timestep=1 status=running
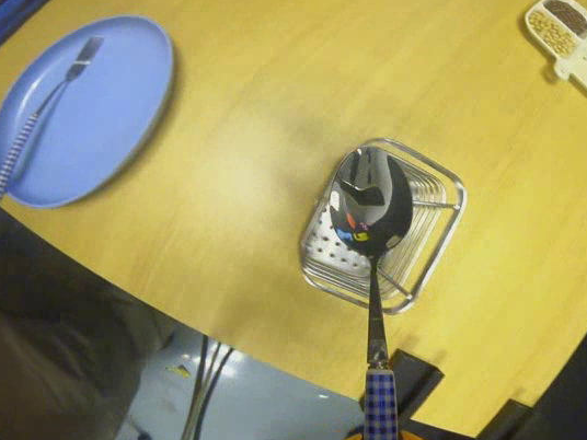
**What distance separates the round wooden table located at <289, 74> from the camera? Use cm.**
~28.9 cm

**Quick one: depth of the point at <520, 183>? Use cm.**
~28.8 cm

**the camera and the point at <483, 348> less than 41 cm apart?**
yes

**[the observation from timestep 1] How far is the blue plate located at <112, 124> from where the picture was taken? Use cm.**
~28.9 cm

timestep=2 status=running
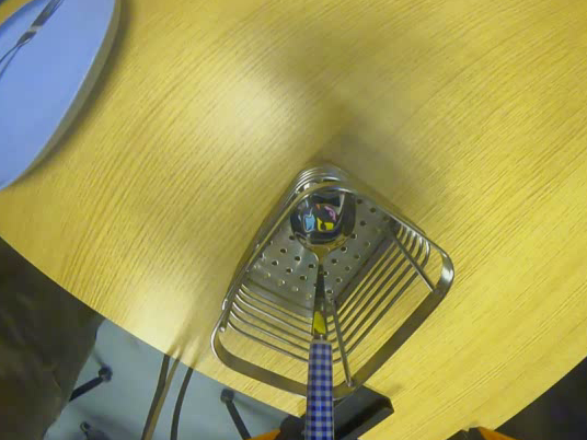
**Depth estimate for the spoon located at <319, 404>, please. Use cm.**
~14.5 cm

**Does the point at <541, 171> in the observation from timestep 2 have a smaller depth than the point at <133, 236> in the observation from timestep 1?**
yes

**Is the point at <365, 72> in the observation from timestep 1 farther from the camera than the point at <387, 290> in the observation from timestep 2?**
yes

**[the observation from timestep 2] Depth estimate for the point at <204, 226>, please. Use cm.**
~24.0 cm

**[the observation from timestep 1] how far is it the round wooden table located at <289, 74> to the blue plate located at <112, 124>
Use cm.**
~16.2 cm

